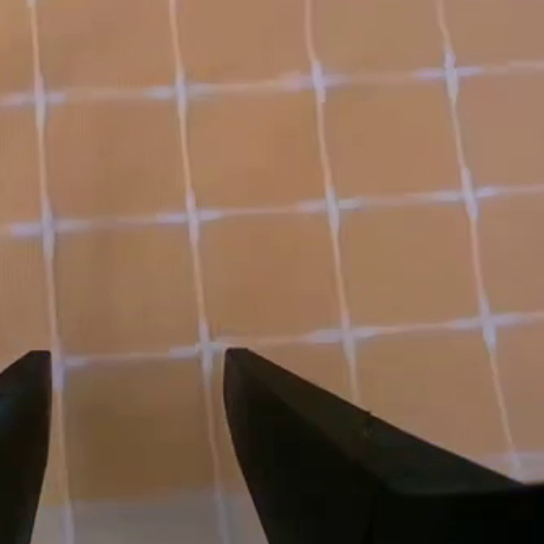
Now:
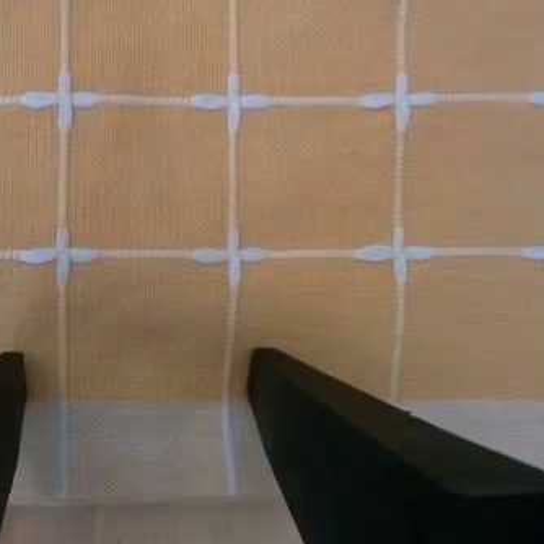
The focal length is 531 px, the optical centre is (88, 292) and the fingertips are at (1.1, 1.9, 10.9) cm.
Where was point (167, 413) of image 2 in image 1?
[164, 504]
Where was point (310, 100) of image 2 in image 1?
[256, 210]
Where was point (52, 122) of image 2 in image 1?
[39, 247]
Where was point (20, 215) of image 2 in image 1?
[17, 328]
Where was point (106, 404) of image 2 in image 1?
[107, 503]
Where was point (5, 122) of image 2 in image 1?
out of view
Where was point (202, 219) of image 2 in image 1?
[176, 317]
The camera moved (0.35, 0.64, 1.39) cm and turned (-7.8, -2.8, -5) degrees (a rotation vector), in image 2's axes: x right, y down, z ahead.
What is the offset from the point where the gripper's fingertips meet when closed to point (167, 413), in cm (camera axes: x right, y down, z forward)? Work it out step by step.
In image 1: (164, 504)
Lens distortion: small, but there's too little parallax to triangulate reliably
Depth: about 10.8 cm
Right of the camera = (x - centre x) * depth / focal length = (167 - 88) * 10.8 / 531 = 1.6 cm
Down from the camera = (y - centre y) * depth / focal length = (413 - 292) * 10.8 / 531 = 2.5 cm
From the fingertips = (right, down, depth) - fingertips = (1.6, 2.5, 10.8) - (1.1, 1.9, 10.9) = (0.5, 0.6, -0.1) cm
Between the fingers? yes
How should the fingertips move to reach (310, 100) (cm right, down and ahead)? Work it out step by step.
In image 1: (256, 210)
Lens distortion: small
Without the rotation = (256, 210) rotated by (7.8, 2.8, 5) degrees = (301, 149)
Shift in y = 149 - 100 = 49 px
Pixels from centre = 149 - 292 = -143 px
Depth = (focal length * move down - pixels from centre * move ahead) / shift = (531 * 0.64 - (-143) * 1.39) / 49 = (339.84 - (-198.77)) / 49 = 538.61 / 49 = 11.0 cm
Right of the camera = (x - centre x) * depth / focal length = (310 - 88) * 11.0 / 531 = 4.6 cm
Down from the camera = (y - centre y) * depth / focal length = (100 - 292) * 11.0 / 531 = -4.0 cm
From the fingertips = (right, down, depth) - fingertips = (4.6, -4.0, 11.0) - (1.1, 1.9, 10.9) = (3.5, -5.9, 0.1) cm
Between the fingers? no
